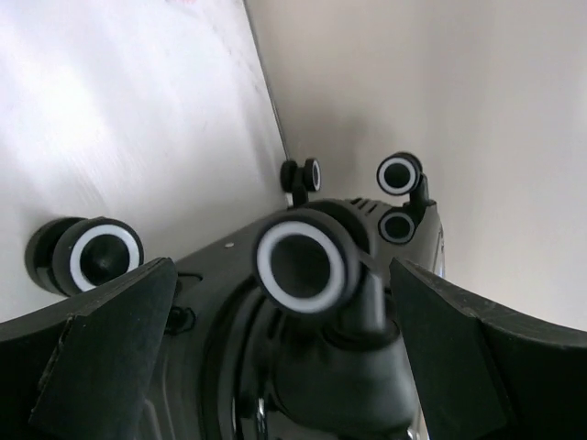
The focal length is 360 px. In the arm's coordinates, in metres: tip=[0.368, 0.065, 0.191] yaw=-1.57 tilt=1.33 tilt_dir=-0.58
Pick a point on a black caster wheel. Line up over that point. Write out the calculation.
Black caster wheel: pixel (76, 254)
Going straight down, the gripper lands at: (61, 260)
Error right in the picture ≈ 0.005 m
Error up in the picture ≈ 0.003 m
Picture right, in the arm's axes = (cos(yaw), sin(yaw)) = (cos(-1.57), sin(-1.57)) = (0.001, -1.000)
Picture up, in the arm's axes = (-sin(yaw), cos(yaw)) = (1.000, 0.001)
Move = error right × picture right + error up × picture up = 0.005 × (0.001, -1.000) + 0.003 × (1.000, 0.001) = (0.003, -0.005) m
Target = tip + move = (0.368, 0.065) + (0.003, -0.005) = (0.371, 0.060) m
Distance to move = √(0.003² + (-0.005)²) = 0.006 m
Lined up to begin with (within 0.02 m)? 0.006 < 0.02, so yes
